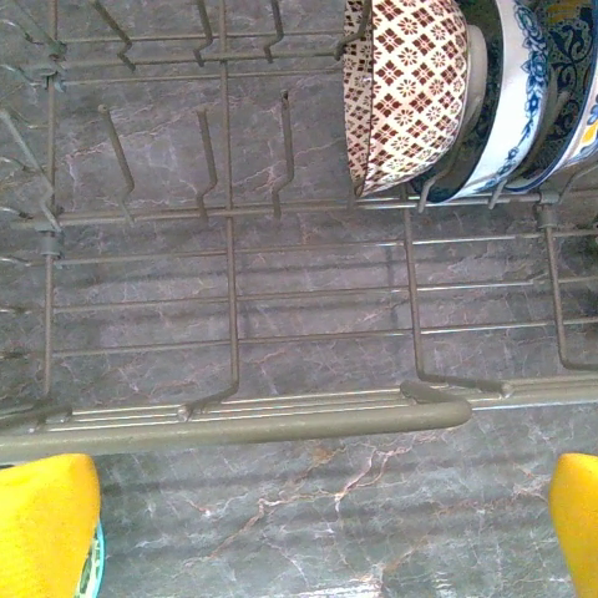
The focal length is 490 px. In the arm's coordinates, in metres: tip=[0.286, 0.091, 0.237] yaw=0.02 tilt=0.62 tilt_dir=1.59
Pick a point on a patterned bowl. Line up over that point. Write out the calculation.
Patterned bowl: pixel (406, 67)
Spot straight below the gripper: (325, 406)
Error right in the picture ≈ 0.034 m
Error up in the picture ≈ 0.148 m
Picture right, in the arm's axes = (cos(yaw), sin(yaw)) = (cos(0.02), sin(0.02)) = (1.000, 0.020)
Picture up, in the arm's axes = (-sin(yaw), cos(yaw)) = (-0.020, 1.000)
Move = error right * picture right + error up * picture up = 0.034 * (1.000, 0.020) + 0.148 * (-0.020, 1.000) = (0.031, 0.149) m
Goal = tip + move = (0.286, 0.091) + (0.031, 0.149) = (0.317, 0.240) m
Distance to move = sqrt(0.031^2 + 0.149^2) = 0.152 m
Lined up to begin with (within 0.02 m)? 0.152 >= 0.02, so no
